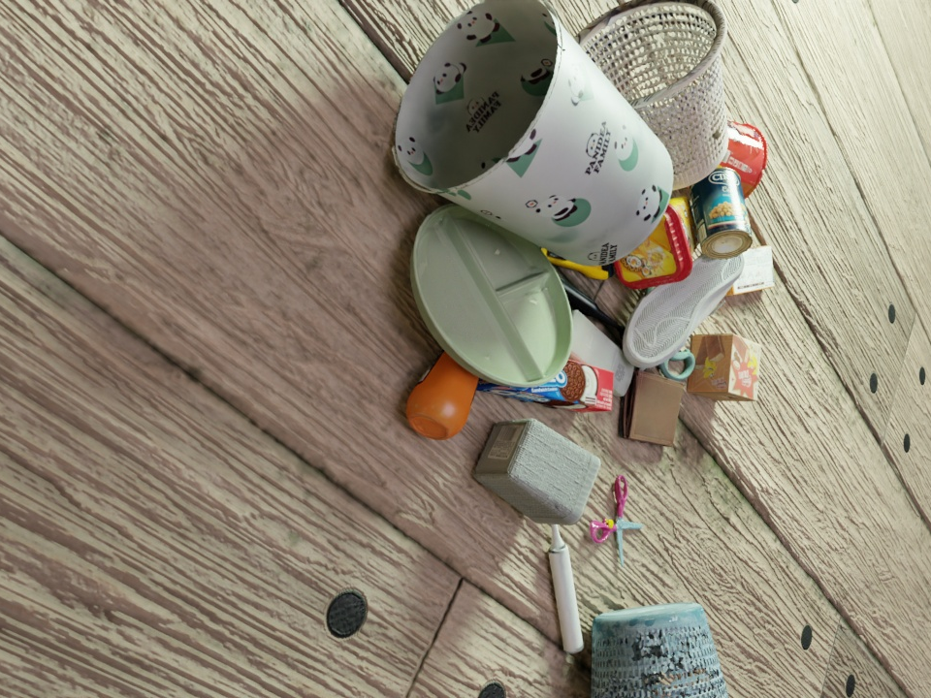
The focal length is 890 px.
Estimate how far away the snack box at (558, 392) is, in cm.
110.3
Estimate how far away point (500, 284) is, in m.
0.993
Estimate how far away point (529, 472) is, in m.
1.011
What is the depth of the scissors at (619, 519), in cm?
124.6
